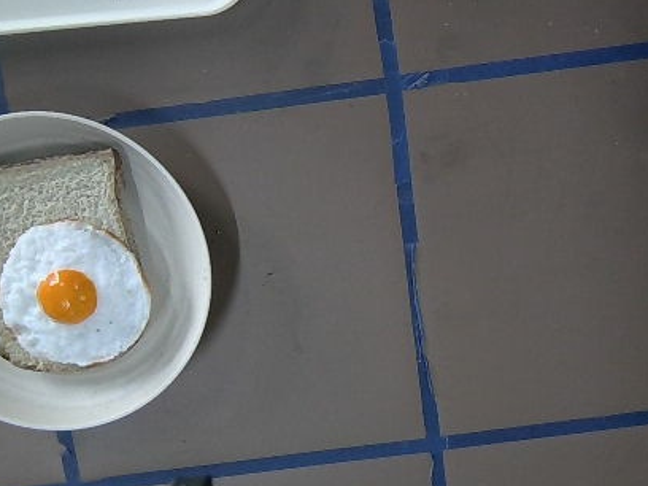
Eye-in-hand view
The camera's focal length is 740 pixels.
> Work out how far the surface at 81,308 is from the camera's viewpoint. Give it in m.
Approx. 0.462 m
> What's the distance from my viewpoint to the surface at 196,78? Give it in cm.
Approx. 46.2 cm
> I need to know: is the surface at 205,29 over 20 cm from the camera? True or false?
True
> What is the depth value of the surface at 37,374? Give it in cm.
Approx. 49.5 cm
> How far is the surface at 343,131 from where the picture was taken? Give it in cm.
Approx. 46.0 cm
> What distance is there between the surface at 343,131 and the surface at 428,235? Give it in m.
Approx. 0.085 m
